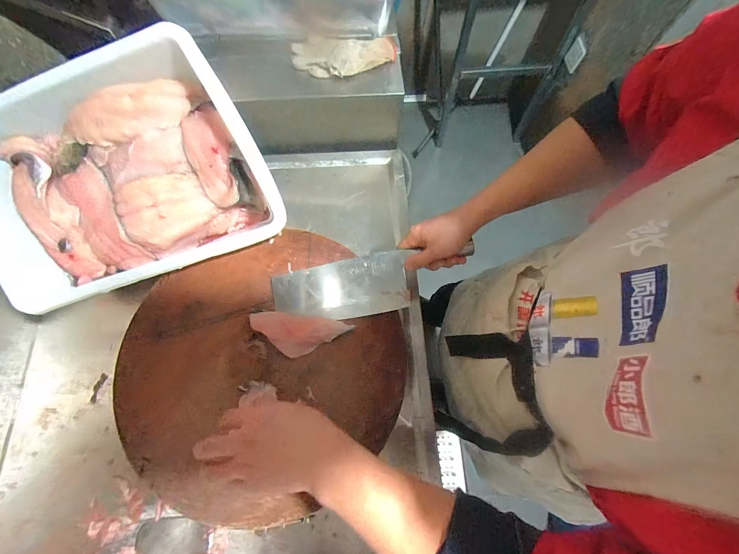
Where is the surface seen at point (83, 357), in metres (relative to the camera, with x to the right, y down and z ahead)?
(-0.502, 0.142, 0.546)

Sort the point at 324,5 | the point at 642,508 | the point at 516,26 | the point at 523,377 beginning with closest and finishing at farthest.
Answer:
the point at 642,508 → the point at 523,377 → the point at 324,5 → the point at 516,26

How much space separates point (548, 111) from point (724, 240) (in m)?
1.704

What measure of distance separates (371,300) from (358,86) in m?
0.408

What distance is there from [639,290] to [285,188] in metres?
0.605

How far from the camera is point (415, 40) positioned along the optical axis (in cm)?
170.7

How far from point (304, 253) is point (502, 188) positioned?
1.024ft

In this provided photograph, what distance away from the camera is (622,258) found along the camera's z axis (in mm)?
234

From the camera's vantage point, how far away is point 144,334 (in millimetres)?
466

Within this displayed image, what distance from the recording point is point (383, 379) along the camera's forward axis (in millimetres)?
457

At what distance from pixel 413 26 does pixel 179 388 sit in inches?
75.92

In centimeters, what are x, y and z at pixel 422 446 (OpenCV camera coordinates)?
(9.0, 28.5, 52.2)

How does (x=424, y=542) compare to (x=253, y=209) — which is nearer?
(x=424, y=542)

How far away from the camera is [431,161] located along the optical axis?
6.139ft

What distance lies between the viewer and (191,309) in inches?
19.00

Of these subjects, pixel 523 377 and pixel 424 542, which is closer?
pixel 424 542

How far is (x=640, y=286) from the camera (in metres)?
0.219

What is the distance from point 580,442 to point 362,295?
317 millimetres

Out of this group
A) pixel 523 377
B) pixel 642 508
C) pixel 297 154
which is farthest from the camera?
pixel 297 154

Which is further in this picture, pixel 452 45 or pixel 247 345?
pixel 452 45

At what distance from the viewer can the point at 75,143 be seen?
1.633 ft

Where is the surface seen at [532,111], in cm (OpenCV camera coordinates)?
(79.9, -81.2, 152.1)

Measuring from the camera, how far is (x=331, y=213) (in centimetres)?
64.4
